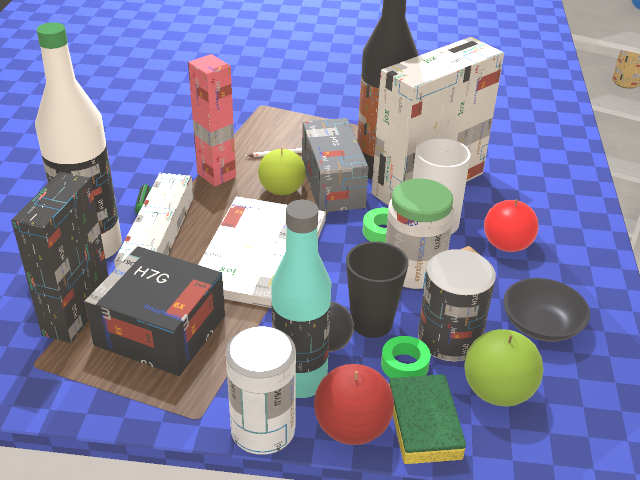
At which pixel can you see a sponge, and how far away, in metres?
[426, 419], 0.833 metres

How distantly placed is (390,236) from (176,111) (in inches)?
20.57

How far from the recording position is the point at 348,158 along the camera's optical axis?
112.2 centimetres

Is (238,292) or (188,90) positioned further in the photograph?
(188,90)

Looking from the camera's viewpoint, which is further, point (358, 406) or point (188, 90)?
point (188, 90)

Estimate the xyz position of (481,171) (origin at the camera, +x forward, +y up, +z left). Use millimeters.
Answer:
(1222, 102, -240)

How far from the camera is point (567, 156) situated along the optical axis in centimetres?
127.1

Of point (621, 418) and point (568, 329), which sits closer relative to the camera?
point (621, 418)

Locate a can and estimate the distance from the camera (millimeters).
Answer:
(455, 302), 870 millimeters

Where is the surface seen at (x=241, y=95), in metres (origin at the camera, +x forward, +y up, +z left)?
(1.397, 0.246, 0.134)

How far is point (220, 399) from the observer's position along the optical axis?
34.62 inches

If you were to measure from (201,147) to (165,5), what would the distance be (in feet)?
2.103

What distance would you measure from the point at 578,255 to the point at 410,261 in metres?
0.250

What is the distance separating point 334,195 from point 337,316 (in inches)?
10.43

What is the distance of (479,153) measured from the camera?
1.193 m

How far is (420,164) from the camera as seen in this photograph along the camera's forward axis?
1053mm

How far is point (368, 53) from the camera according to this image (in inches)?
43.37

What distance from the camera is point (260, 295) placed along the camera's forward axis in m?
0.985

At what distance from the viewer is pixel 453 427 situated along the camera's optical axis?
0.826m
